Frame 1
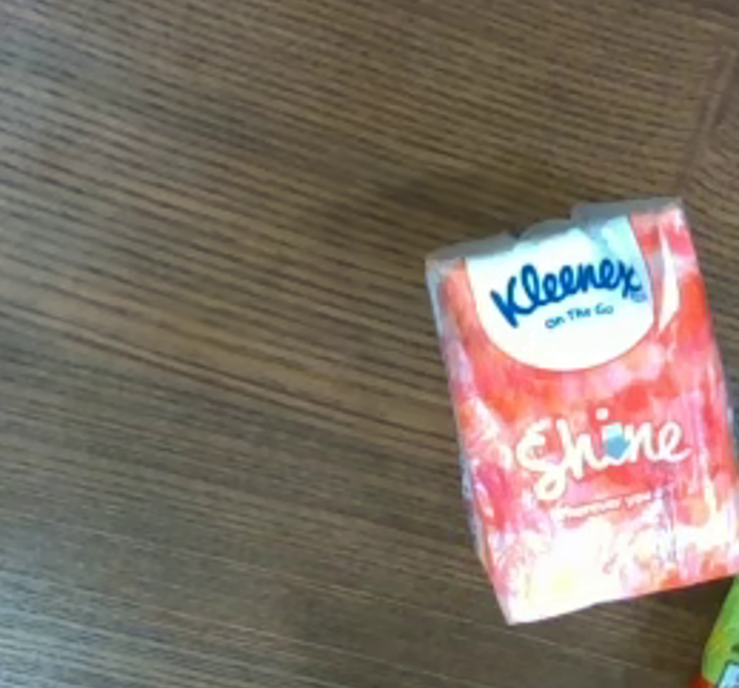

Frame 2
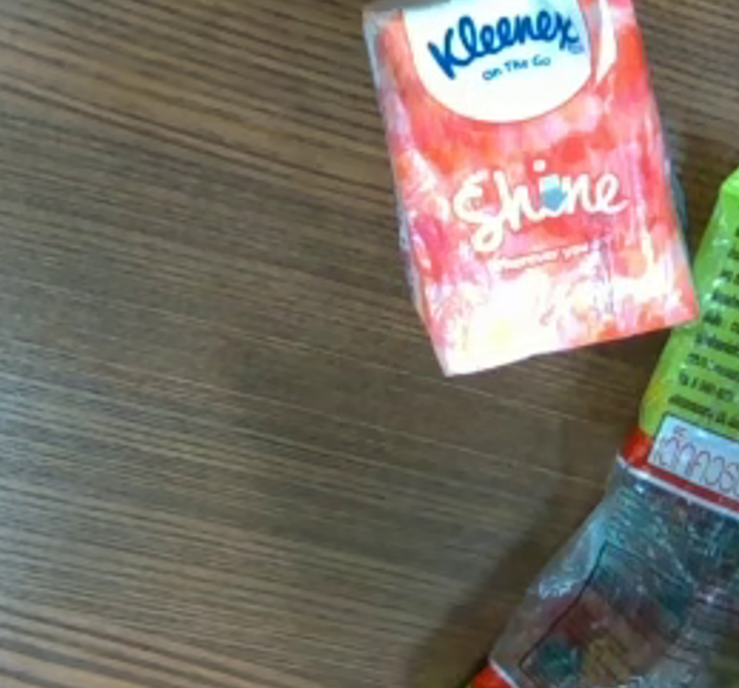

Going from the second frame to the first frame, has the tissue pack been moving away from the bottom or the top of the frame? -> The top
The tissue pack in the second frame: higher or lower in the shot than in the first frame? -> Higher
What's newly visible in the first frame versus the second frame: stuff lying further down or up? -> Up
